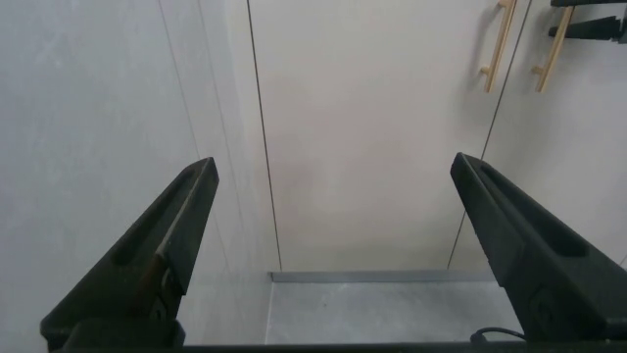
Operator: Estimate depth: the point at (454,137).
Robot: 65.0 centimeters
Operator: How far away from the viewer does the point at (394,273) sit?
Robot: 88.8 centimeters
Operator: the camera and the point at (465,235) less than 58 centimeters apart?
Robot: No
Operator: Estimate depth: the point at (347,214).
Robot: 76.5 centimeters
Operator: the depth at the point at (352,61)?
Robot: 56.3 centimeters
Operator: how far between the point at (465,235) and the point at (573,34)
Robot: 48.5 centimeters
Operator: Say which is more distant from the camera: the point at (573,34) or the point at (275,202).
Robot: The point at (275,202)
